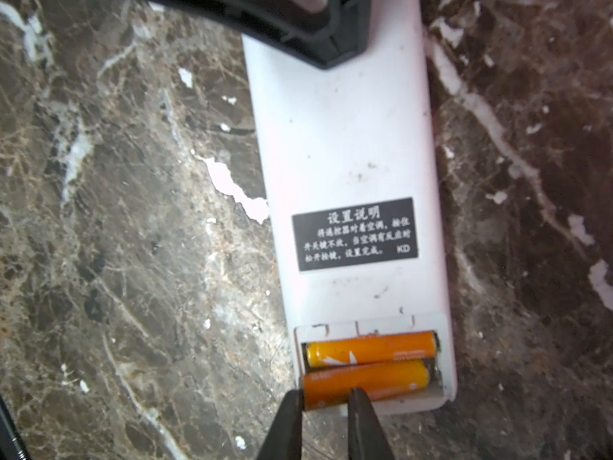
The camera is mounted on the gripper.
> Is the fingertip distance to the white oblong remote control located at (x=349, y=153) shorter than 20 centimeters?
yes
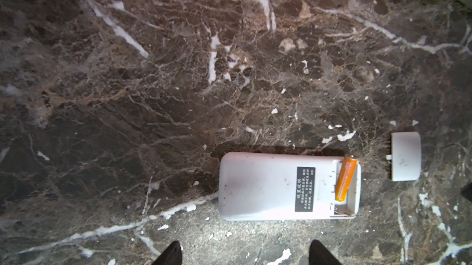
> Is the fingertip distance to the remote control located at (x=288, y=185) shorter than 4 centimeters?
no
